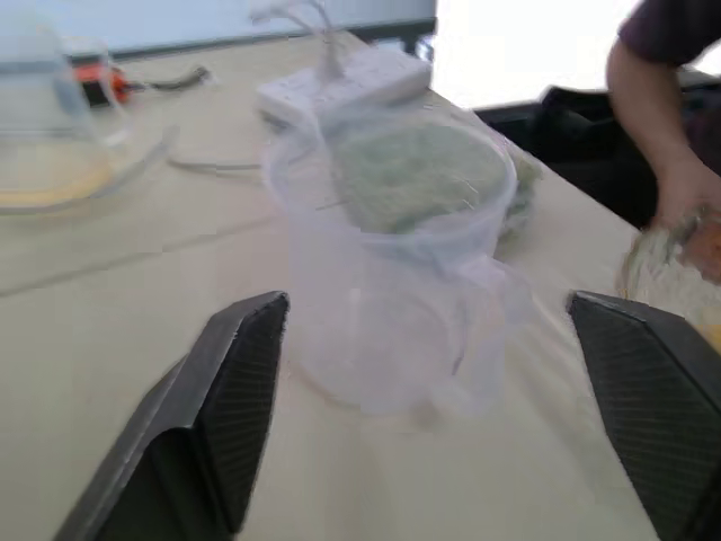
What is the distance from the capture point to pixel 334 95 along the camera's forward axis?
1.391ft

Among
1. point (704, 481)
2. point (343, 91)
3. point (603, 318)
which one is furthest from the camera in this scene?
point (343, 91)

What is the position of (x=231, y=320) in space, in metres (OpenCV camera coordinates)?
(-0.022, 0.008, 0.077)

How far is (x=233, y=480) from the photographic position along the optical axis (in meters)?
0.067

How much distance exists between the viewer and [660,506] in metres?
0.067

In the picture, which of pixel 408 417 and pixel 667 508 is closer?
pixel 667 508

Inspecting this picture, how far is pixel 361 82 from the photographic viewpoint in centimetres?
45.0

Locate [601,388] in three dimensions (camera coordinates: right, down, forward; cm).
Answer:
(4.8, 2.3, 8.7)

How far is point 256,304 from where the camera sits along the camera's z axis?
3.30 inches

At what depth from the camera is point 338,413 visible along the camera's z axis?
20.9 cm

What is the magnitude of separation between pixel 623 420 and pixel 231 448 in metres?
0.067

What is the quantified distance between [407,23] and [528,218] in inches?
27.34

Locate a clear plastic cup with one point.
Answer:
(394,259)

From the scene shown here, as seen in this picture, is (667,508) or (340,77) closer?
(667,508)

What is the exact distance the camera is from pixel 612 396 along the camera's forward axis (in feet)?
0.269

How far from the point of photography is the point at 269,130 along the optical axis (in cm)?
41.0

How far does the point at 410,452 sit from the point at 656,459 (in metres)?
0.139
